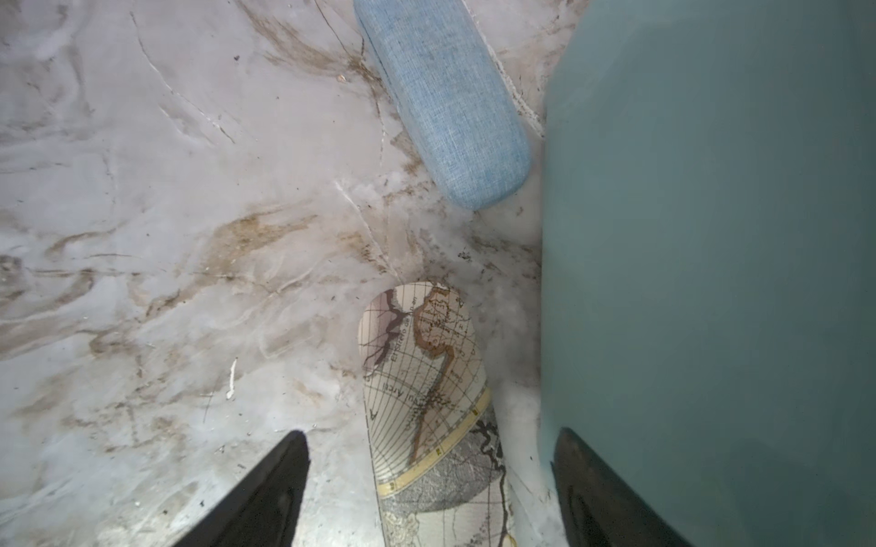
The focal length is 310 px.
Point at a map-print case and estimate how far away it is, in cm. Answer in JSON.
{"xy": [427, 388], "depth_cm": 14.0}
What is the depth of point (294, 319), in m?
0.172
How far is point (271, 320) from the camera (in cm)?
17.0
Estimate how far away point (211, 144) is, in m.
0.181
